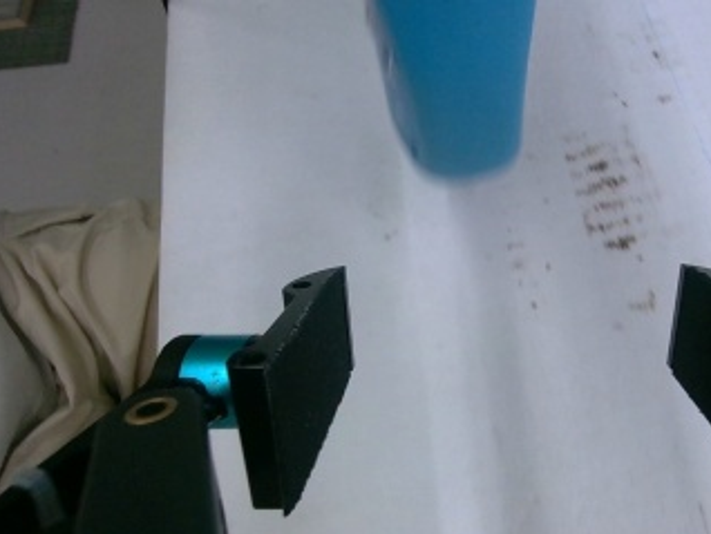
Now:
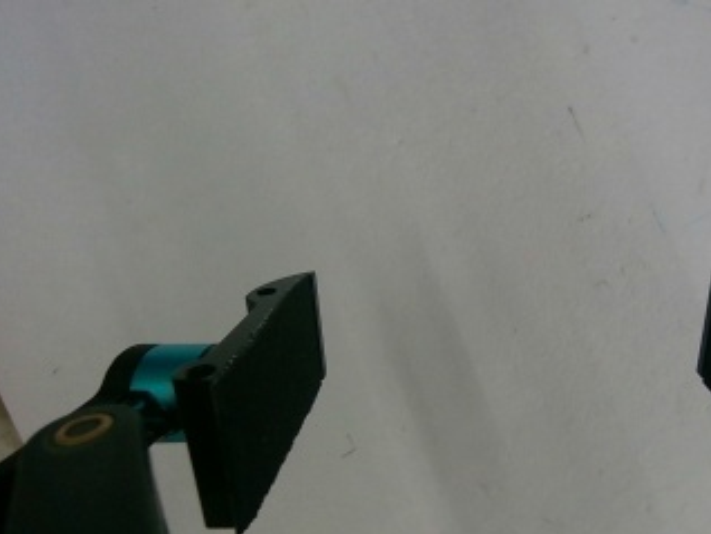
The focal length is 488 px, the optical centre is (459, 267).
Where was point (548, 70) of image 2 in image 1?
[685, 462]
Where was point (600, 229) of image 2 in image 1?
out of view
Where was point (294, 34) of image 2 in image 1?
[468, 378]
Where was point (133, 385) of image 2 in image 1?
on the gripper
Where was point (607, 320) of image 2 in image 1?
out of view
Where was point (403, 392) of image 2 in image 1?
out of view
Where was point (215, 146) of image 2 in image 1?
[382, 461]
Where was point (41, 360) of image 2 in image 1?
out of view
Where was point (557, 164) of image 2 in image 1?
out of view
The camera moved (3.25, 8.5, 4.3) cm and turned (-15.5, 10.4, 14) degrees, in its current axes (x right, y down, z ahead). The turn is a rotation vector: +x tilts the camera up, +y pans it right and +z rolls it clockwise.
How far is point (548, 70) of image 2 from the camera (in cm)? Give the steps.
Same point in image 1: (685, 462)
Lens distortion: small
Corrected for the turn = (685, 462) rotated by (15.5, -10.4, -14) degrees = (597, 272)
Shift in y = 272 - 70 = 202 px
Pixels from centre = 272 - 267 = 5 px
Depth = (focal length · move down - pixels from centre · move ahead) / shift = (488 · 8.5 - 5 · 4.3) / 202 = (4148 - 21.5) / 202 = 4126.5 / 202 = 20.4 cm
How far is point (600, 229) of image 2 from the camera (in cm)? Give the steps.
Same point in image 1: out of view, so can't triangulate
Estimated depth ≈ 19.9 cm
